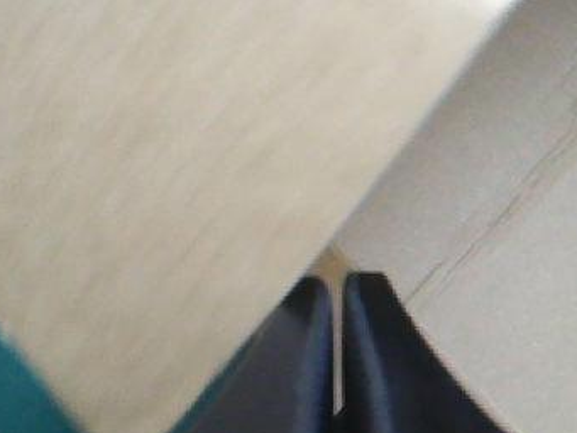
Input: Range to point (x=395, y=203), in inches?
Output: 13.1 inches
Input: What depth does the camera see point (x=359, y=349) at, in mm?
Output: 97 millimetres
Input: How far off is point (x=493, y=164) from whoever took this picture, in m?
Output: 0.331 metres
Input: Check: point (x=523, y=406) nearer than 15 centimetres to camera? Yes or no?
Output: no
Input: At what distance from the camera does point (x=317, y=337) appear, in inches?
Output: 3.9 inches
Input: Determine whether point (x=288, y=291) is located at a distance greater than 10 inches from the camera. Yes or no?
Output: no
